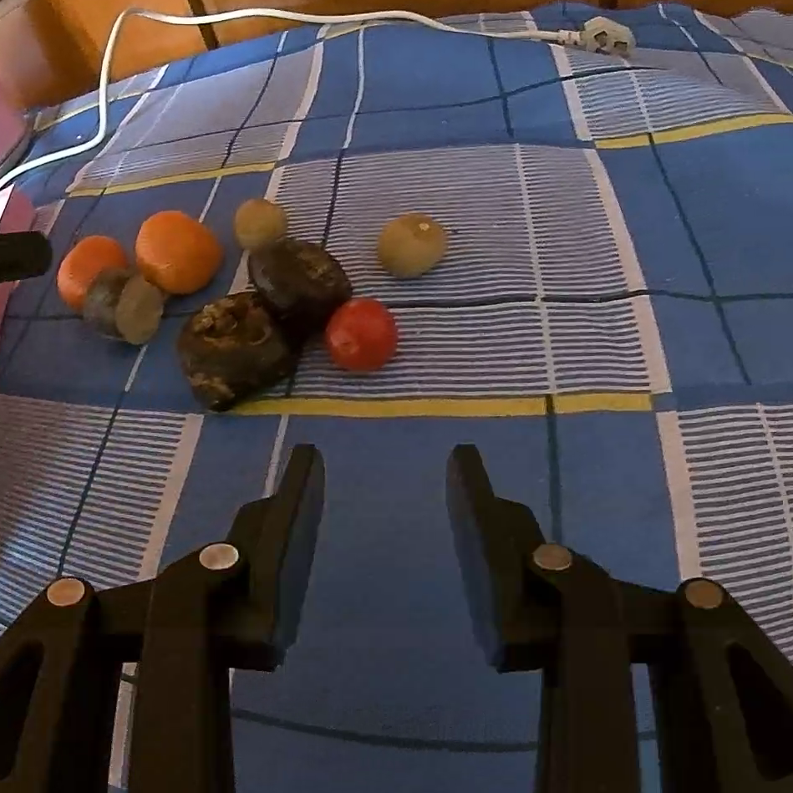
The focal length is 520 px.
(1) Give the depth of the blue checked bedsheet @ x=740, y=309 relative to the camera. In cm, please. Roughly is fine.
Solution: 17cm
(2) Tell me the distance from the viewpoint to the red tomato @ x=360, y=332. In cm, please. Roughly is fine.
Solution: 18cm
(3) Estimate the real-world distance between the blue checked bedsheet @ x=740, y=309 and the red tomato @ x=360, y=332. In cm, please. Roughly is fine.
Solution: 15cm
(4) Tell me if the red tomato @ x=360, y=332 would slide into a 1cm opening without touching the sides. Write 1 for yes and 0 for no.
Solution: 0
